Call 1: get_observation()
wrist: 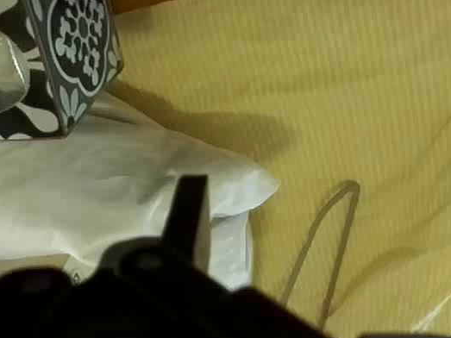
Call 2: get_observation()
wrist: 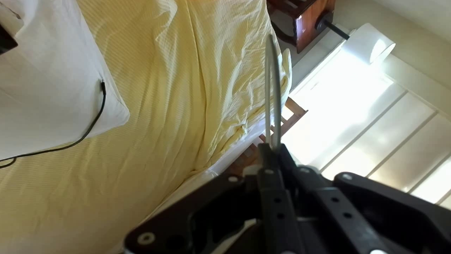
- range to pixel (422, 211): 10 centimetres
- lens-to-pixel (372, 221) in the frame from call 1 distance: 70 centimetres
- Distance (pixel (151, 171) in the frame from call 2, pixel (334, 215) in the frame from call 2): 126 centimetres
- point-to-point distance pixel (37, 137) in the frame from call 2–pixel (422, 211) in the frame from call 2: 58 centimetres
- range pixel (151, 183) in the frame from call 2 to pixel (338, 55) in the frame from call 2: 179 centimetres
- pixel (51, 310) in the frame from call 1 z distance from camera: 11 centimetres
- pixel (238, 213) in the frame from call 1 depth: 60 centimetres
